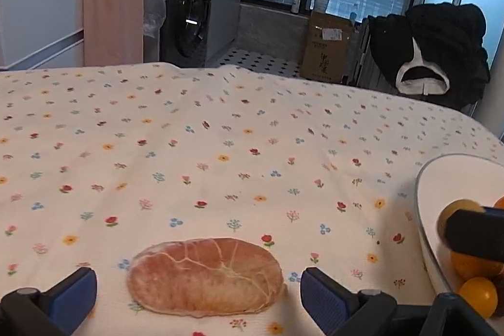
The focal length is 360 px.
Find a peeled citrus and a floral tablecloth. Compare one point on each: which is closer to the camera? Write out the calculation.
Peeled citrus: pixel (206, 276), depth ≈ 16.1 cm
Floral tablecloth: pixel (156, 154), depth ≈ 24.1 cm
Comparison: 16.1 < 24.1
Closer: peeled citrus
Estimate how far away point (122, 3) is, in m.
0.998
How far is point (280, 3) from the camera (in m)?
2.393
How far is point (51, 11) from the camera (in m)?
0.817
